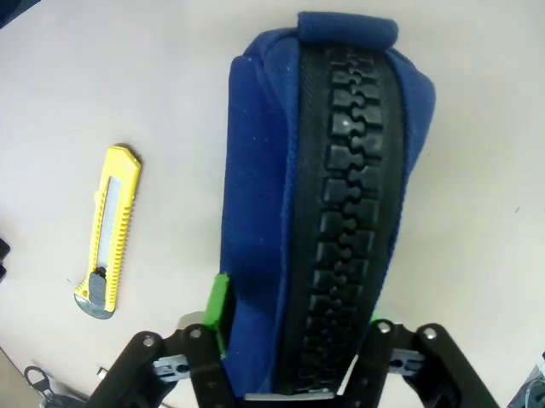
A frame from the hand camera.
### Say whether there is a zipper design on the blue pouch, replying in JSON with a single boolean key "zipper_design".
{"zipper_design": true}

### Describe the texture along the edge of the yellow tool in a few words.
Small, evenly spaced ridges

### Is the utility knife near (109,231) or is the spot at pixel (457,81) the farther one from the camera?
The utility knife near (109,231)

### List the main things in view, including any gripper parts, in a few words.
blue pouch, yellow box cutter, black gripper fingers, pale surface

